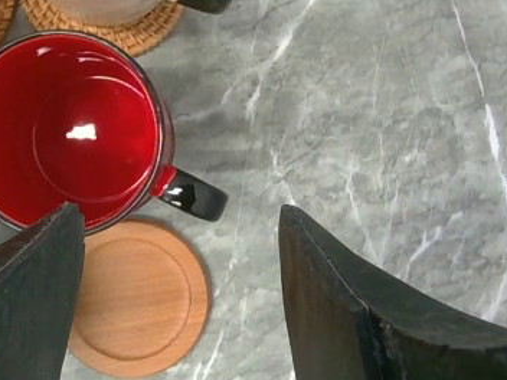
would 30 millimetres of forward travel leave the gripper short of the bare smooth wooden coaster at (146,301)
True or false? True.
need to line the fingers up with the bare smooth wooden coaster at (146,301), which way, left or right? Left.
